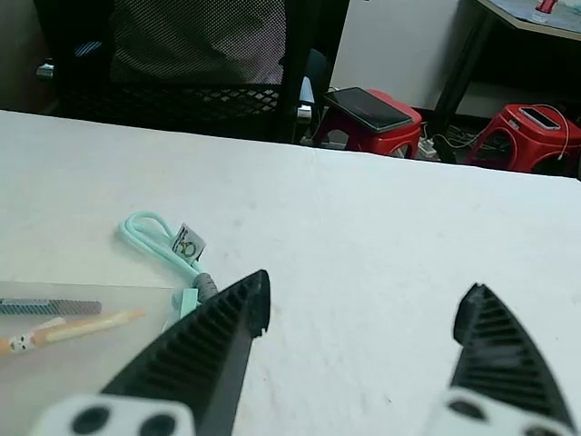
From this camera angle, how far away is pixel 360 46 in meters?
1.926

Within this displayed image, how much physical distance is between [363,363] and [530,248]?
9.96 inches

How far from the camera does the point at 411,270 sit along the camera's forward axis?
38.2 centimetres

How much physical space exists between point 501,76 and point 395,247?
186.4cm

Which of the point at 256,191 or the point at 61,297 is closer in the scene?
the point at 61,297

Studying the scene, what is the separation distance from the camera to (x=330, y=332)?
0.315 meters

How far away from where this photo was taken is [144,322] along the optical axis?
0.294 metres

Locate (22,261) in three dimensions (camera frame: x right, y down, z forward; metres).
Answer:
(-0.215, 0.033, 0.316)

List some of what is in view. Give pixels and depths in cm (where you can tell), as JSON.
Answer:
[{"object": "dark chair", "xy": [200, 54]}, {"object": "pouch", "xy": [82, 351], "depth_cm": 27.1}]

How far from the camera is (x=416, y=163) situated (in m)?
0.530

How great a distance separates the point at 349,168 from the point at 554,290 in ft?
0.806

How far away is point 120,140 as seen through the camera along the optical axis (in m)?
0.456

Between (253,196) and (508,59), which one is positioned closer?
(253,196)

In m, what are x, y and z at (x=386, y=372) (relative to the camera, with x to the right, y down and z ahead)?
(0.062, 0.112, 0.298)

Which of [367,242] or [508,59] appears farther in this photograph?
[508,59]

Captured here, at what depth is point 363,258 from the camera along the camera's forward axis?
38.2 centimetres

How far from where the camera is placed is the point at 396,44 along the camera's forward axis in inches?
76.28

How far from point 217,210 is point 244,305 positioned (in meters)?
0.292
